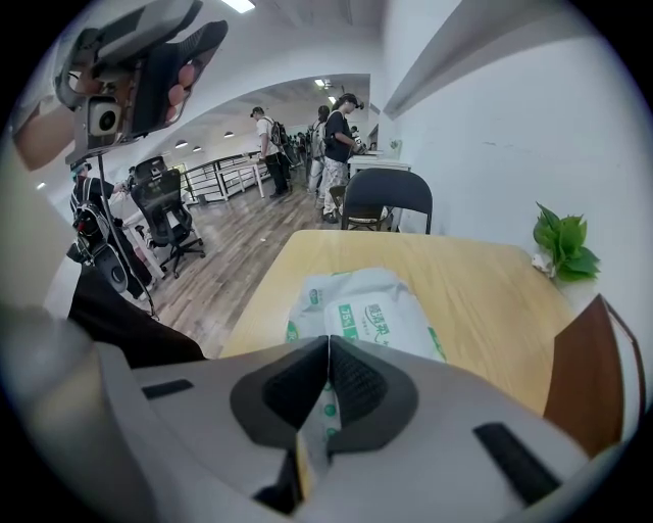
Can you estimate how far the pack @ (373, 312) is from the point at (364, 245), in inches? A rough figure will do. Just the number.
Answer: 7
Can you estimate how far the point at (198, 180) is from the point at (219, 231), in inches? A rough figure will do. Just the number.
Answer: 112
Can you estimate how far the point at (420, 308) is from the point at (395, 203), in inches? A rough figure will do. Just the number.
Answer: 28
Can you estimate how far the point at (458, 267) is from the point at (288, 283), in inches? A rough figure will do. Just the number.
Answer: 11
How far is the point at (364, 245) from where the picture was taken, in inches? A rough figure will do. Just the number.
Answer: 11
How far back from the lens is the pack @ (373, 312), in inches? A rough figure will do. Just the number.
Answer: 5
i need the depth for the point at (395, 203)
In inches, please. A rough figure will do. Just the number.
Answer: 28
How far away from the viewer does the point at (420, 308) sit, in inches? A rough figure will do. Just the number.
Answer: 5
